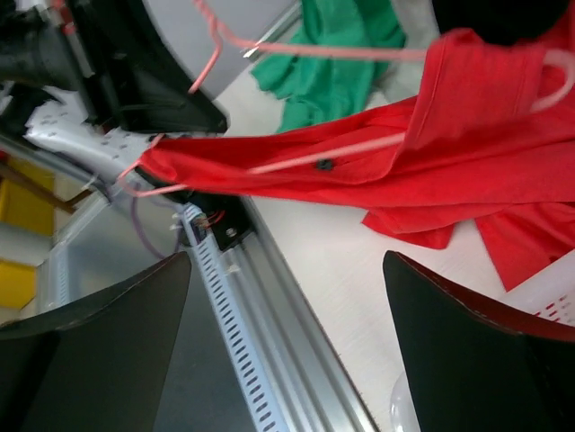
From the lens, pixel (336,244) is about 0.445 meters away.
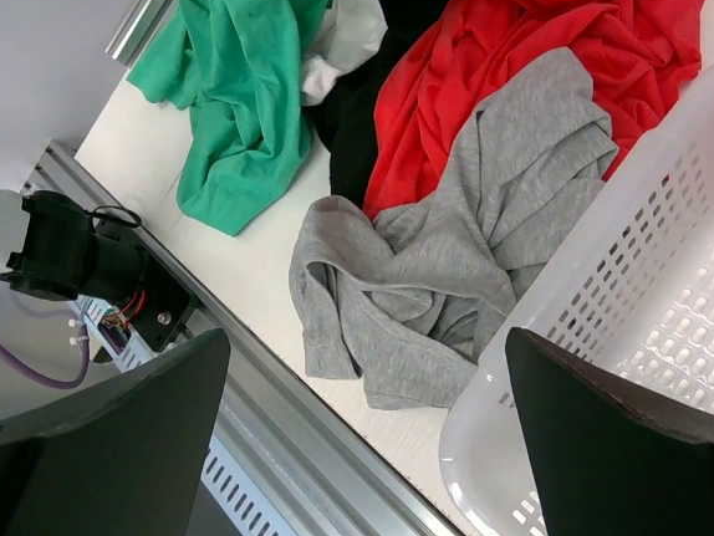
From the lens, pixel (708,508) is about 0.060 meters away.
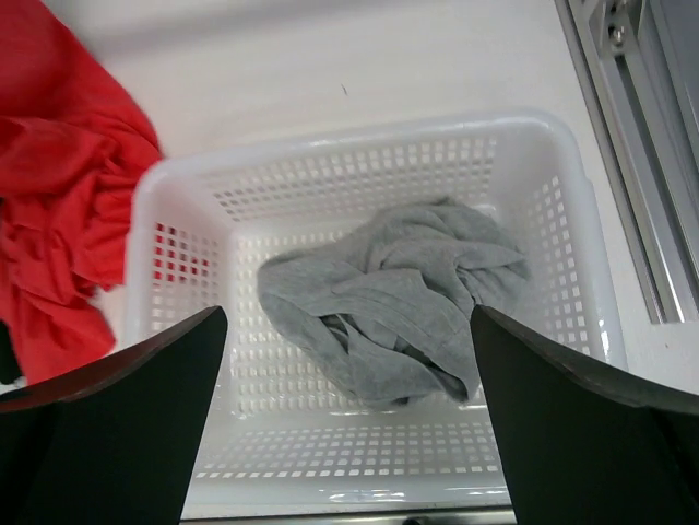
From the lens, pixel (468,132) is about 0.327 meters away.
